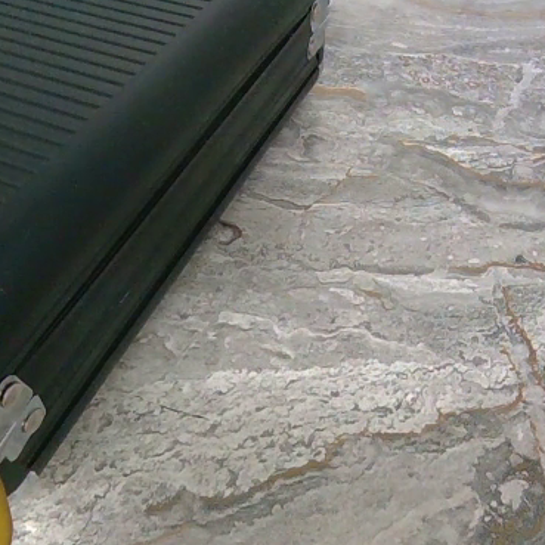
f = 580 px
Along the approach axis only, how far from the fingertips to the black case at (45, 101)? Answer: 7.7 centimeters
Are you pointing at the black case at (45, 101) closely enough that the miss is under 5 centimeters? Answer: No
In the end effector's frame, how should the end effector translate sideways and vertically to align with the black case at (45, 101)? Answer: 6.0 centimeters left; 5.1 centimeters up
